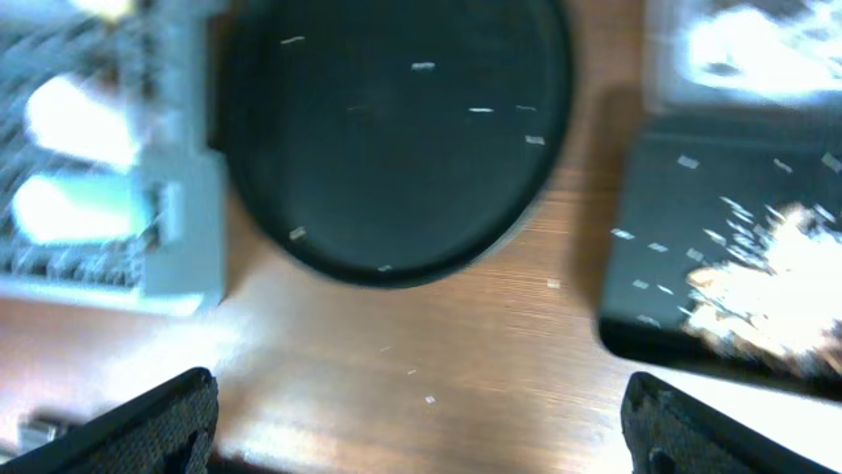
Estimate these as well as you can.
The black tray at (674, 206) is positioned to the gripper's right.
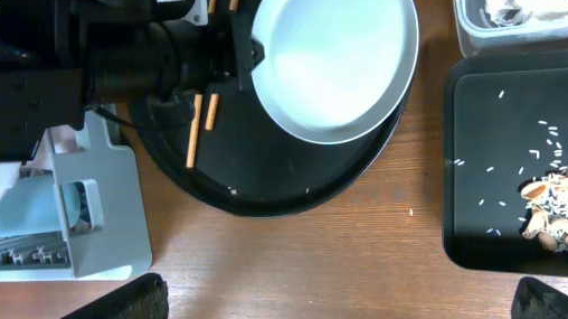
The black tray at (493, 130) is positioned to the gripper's right.
